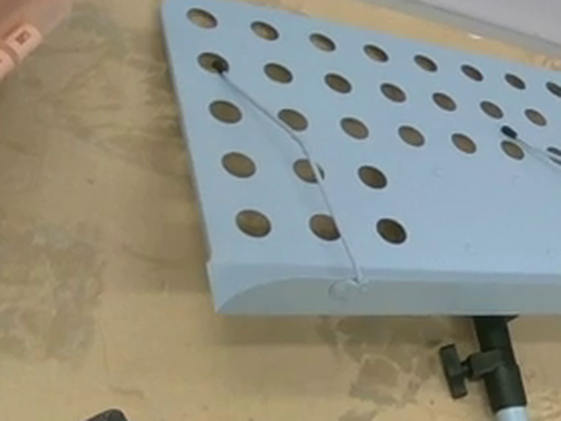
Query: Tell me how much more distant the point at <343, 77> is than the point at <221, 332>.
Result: 9.3 cm.
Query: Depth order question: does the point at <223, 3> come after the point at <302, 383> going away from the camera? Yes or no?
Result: Yes.
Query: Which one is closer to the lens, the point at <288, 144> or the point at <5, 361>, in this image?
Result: The point at <5, 361>.
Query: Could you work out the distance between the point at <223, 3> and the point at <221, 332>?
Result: 23.1 cm.
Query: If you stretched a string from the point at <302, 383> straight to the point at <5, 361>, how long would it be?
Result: 16.1 cm.
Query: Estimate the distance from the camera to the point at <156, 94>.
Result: 56.7 cm.
